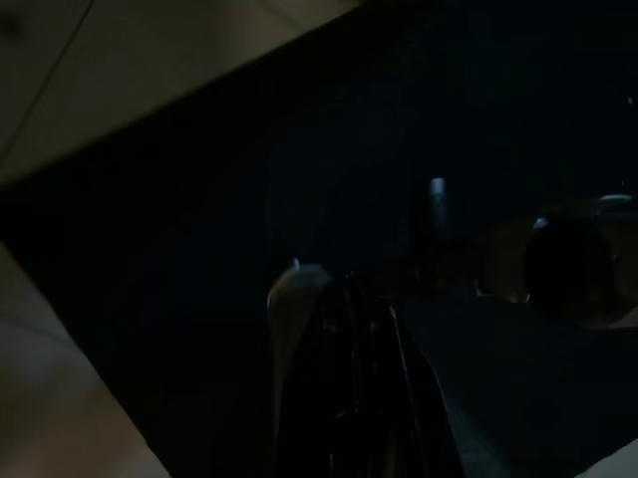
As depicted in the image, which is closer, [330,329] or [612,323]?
[330,329]

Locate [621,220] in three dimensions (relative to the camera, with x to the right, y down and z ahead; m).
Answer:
(0.200, -0.015, 0.271)

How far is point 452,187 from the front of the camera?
65.4 cm

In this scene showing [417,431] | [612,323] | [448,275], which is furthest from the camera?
[448,275]

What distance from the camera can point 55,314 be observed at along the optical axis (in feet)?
1.89

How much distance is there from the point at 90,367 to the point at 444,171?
628 mm

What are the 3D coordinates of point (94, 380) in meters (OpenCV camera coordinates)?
(-0.352, 0.211, 0.606)

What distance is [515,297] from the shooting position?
14.58 inches

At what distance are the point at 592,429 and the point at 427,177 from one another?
637mm

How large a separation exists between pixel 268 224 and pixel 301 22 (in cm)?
31.2

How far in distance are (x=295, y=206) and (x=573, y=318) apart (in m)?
0.41

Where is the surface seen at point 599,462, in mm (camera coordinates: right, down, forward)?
(559, 449, 825)

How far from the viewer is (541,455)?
800mm

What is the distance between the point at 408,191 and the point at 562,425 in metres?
0.58

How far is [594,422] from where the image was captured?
81.5 cm

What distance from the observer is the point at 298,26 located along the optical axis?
60.7 cm

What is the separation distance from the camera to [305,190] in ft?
2.02

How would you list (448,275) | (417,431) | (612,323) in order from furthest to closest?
(448,275) > (612,323) > (417,431)

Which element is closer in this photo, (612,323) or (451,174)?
(612,323)

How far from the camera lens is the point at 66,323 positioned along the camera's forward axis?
58.2 centimetres

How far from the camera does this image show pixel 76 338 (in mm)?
588

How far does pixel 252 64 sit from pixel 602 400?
2.995ft
